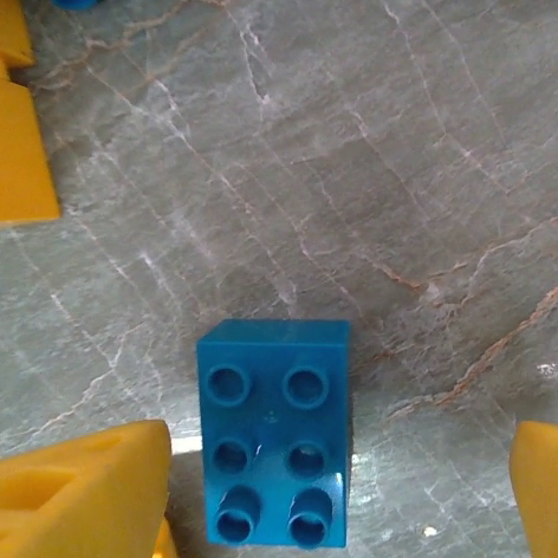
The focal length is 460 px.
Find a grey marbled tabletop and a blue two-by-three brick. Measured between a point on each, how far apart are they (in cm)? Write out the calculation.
Grey marbled tabletop: at (491, 168), depth ~ 10.5 cm
Blue two-by-three brick: at (274, 432), depth ~ 9.7 cm
Gap across the image ~ 7.5 cm
Depth gap = 10.5 - 9.7 = 0.8 cm
Total distance = sqrt(gap across the image**2 + depth gap**2) = sqrt(7.5**2 + 0.8**2) = 7.5 cm
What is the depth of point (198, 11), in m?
0.104
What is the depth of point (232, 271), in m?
0.113
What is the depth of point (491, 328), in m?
0.111
